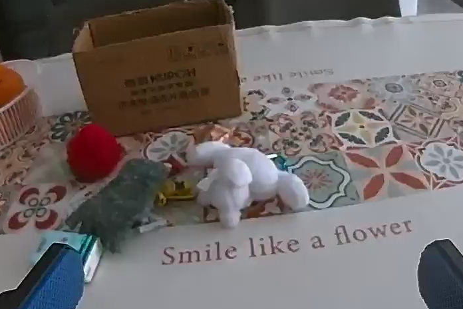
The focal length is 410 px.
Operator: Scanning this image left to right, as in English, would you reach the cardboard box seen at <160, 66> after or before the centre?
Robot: before
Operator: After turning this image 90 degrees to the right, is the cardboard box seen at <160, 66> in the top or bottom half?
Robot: top
